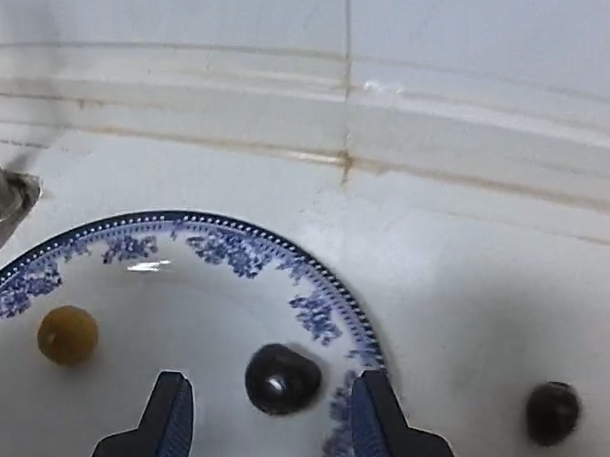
Question: If the robot picked up the dark plum, would it need to carry it left or right to reach the small brown fruit at (69, 335)?
Answer: Left

Question: in the picture, is the small brown fruit at (69, 335) down or up relative to the blue-and-white plate at (27, 438)?
Answer: Up

Question: In the wrist camera image, does the dark plum need to be moved right or left to be at the blue-and-white plate at (27, 438)?
Answer: Left

Question: Would the dark plum turn out too wide for fingers spreading to 6 cm? Return a boolean.
Answer: False

